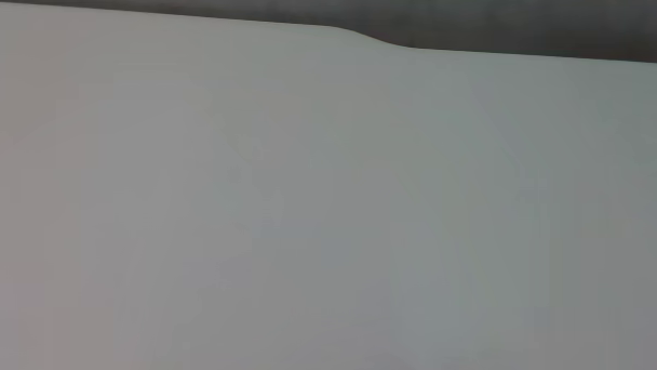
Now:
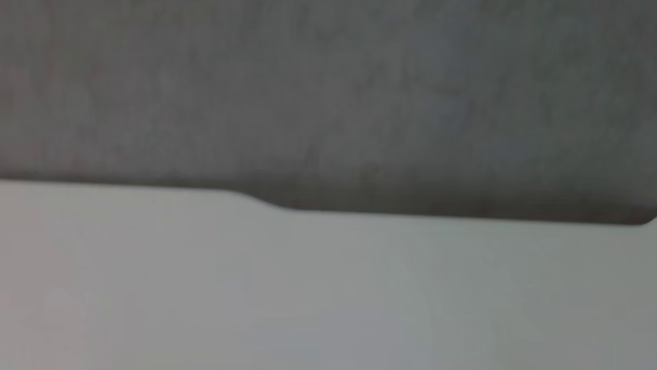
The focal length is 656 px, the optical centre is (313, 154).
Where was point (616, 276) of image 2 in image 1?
out of view
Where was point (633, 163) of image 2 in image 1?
out of view
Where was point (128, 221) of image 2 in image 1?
[226, 56]
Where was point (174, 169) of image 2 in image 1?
[274, 0]
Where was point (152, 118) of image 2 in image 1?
out of view
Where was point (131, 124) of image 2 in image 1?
out of view
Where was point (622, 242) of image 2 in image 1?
out of view
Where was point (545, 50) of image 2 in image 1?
out of view
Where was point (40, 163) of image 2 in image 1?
out of view
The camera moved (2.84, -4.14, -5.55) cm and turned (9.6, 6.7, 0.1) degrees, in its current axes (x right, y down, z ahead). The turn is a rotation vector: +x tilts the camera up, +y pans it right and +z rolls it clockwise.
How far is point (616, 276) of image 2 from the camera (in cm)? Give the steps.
Match in image 1: out of view, so can't triangulate
Estimated depth ~ 52.5 cm
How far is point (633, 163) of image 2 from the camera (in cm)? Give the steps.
Match in image 1: out of view, so can't triangulate
Estimated depth ~ 58.7 cm
